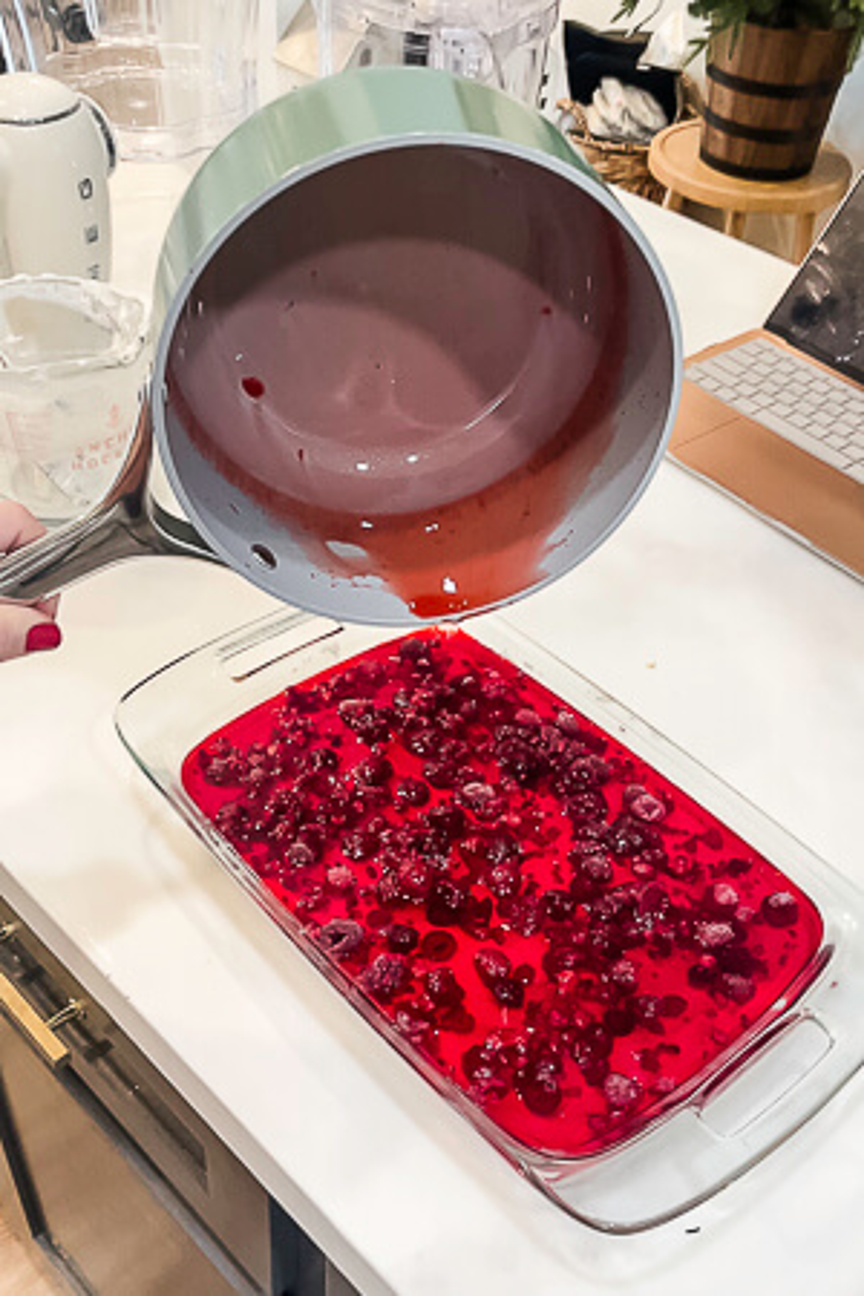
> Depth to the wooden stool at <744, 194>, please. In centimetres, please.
315.7 centimetres
